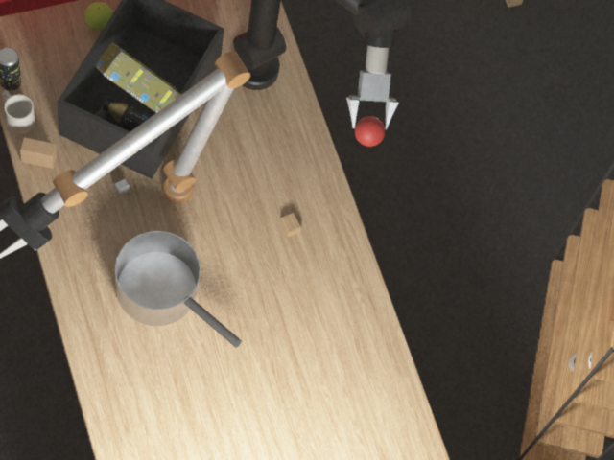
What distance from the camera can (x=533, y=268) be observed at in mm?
4609

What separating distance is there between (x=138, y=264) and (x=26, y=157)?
388mm

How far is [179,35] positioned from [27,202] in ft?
2.355

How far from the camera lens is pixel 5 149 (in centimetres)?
457.7

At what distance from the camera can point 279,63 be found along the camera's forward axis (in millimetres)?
4039

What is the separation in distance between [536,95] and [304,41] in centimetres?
73.7

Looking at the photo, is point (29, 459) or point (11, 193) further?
point (11, 193)

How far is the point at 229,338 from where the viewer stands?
3598mm

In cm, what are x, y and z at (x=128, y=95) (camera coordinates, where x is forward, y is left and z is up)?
(398.4, 45.4, 34.2)

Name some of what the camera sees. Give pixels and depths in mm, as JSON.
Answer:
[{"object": "mug", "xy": [18, 113], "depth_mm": 3927}]

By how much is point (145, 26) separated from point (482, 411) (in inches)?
56.06

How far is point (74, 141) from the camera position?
12.833 feet

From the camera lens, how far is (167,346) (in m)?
3.721

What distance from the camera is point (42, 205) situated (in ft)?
11.507

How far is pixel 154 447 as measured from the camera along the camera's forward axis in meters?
3.617

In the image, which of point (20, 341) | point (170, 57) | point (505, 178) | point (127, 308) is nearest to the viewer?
point (127, 308)

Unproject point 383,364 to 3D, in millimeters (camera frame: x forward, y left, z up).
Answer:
(3763, -183, -323)
